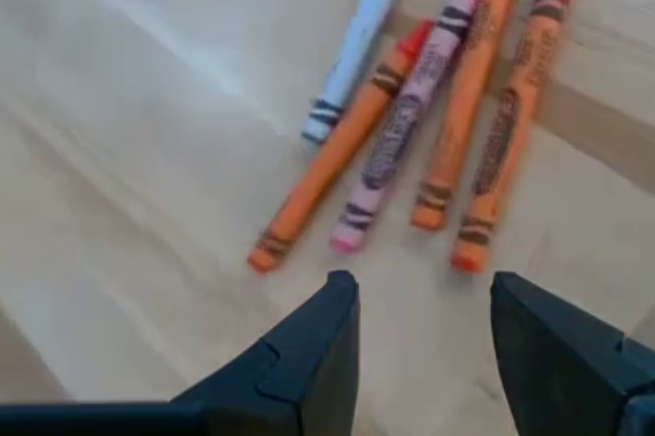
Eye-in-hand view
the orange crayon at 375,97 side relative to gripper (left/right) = left
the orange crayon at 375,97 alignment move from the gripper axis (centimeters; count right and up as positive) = (-1.3, 3.1)
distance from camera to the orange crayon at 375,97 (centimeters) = 15.2
